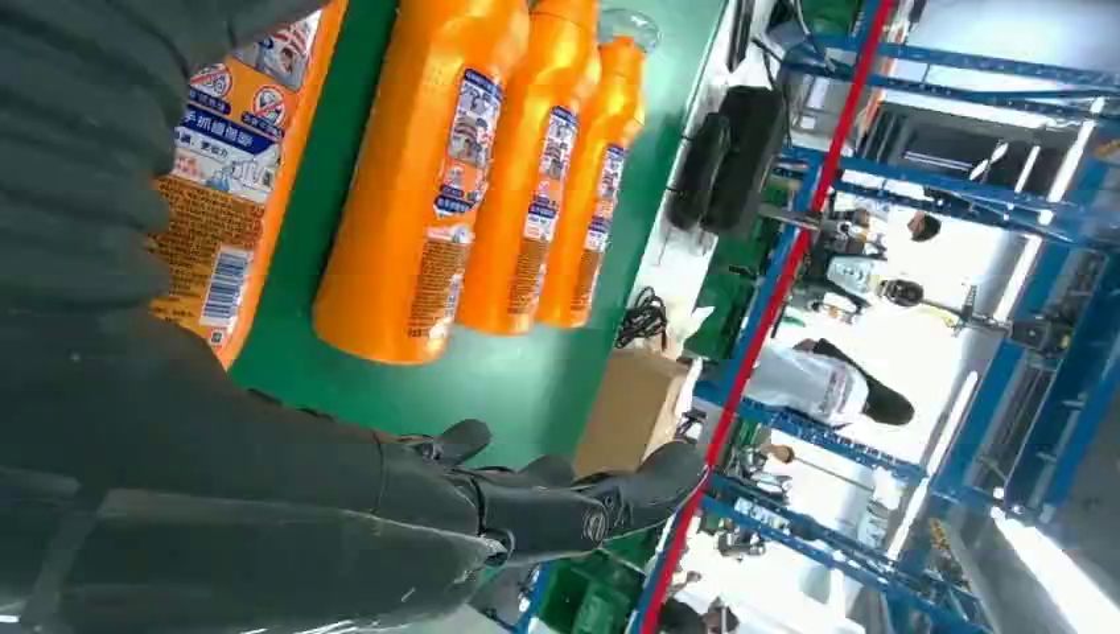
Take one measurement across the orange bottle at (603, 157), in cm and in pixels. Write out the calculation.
Physical size ≈ 26.6 cm
Opposite edges: (561, 326), (633, 39)
Apparent size = √((633 − 561)² + (326 − 39)²) = 296 px
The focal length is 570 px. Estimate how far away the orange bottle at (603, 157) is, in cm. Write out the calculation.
Distance from the camera = focal length × physical size ÷ apparent size = 570 × 26.6 ÷ 296 = 51.2 cm
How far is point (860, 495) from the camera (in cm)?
466.5
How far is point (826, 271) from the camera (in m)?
3.65
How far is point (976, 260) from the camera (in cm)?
409.4
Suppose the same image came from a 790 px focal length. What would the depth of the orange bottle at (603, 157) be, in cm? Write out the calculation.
Distance from the camera = focal length × physical size ÷ apparent size = 790 × 26.6 ÷ 296 = 71.0 cm
